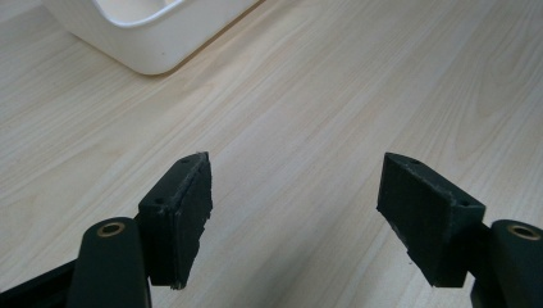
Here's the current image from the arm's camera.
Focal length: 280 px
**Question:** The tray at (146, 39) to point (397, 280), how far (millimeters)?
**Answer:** 205

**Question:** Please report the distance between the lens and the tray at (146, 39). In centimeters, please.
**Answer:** 18.1

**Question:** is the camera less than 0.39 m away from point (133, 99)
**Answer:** Yes.

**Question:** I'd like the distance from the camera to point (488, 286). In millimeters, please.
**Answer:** 63

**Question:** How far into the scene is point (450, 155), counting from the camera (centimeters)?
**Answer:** 17.5

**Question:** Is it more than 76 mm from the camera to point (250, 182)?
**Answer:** Yes.

